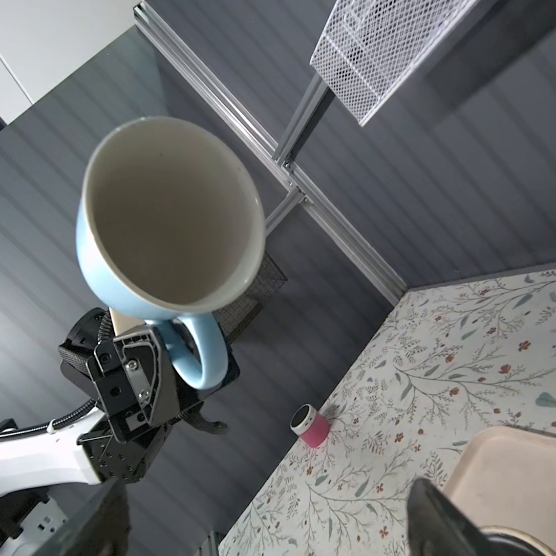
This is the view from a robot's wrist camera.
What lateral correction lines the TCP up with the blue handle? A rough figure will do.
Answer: left: 0.04 m
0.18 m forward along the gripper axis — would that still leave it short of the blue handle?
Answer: no
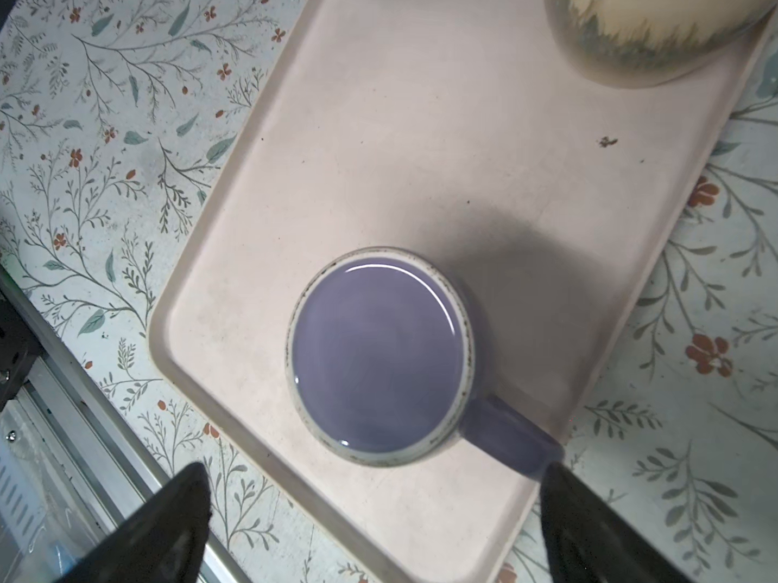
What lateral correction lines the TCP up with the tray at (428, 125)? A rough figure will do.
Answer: right: 0.03 m
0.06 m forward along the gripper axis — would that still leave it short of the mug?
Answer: no
